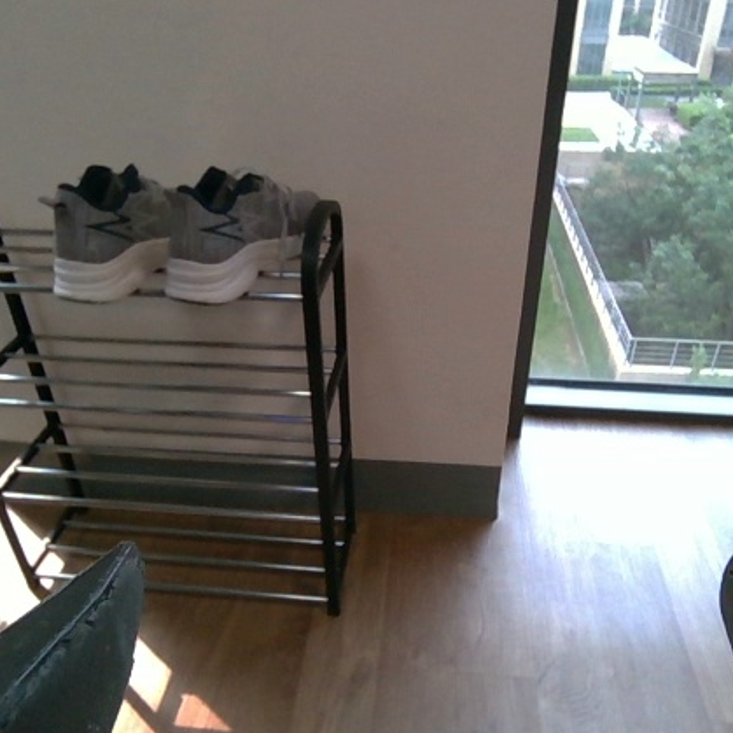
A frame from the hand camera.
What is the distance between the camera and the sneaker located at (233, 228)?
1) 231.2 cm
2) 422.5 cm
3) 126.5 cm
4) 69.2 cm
4)
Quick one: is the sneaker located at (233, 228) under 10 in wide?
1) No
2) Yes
2)
